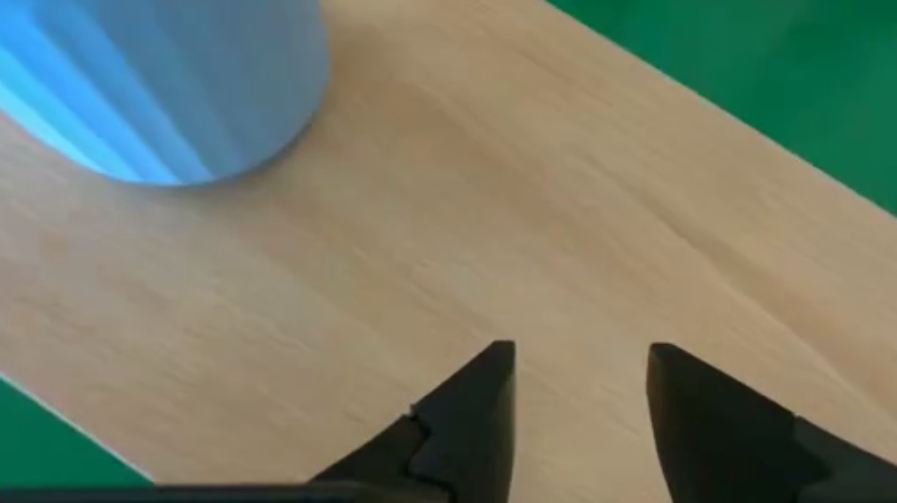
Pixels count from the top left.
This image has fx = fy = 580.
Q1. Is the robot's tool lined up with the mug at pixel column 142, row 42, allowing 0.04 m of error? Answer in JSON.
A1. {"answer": false}

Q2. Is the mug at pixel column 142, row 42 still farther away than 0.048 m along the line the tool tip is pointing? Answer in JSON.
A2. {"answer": false}

